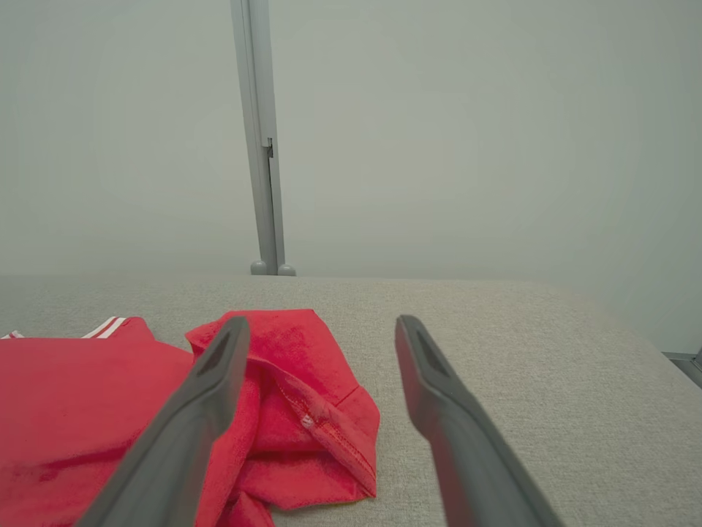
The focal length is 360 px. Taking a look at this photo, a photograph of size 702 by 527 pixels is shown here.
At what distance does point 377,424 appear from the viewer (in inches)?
9.14

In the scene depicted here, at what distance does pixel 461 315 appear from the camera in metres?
0.419

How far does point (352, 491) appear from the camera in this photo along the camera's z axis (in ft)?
0.707

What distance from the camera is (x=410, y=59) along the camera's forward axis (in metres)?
0.626

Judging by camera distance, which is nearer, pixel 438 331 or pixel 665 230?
pixel 438 331

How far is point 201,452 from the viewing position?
6.6 cm

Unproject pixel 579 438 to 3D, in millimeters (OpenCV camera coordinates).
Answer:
(172, 132, 275)

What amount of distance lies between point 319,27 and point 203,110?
0.251 m

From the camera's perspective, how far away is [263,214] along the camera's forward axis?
0.765m

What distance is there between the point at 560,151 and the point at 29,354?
0.801 meters

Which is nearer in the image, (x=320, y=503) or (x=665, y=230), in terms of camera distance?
(x=320, y=503)

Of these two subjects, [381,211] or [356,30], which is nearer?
[356,30]

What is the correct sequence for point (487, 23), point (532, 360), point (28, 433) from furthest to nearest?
point (487, 23), point (532, 360), point (28, 433)

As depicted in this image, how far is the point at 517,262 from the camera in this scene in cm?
78.3

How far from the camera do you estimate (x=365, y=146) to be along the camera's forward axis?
0.687 metres

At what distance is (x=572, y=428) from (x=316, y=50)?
0.629 meters

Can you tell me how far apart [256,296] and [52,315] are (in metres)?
0.235

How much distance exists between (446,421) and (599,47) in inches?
29.58

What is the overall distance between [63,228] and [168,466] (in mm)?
965

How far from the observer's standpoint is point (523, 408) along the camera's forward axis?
0.297 metres

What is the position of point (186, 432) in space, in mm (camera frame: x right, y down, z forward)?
(-31, 32, 64)

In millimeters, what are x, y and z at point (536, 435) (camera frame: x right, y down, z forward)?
(139, 129, 275)

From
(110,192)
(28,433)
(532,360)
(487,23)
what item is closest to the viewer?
(28,433)
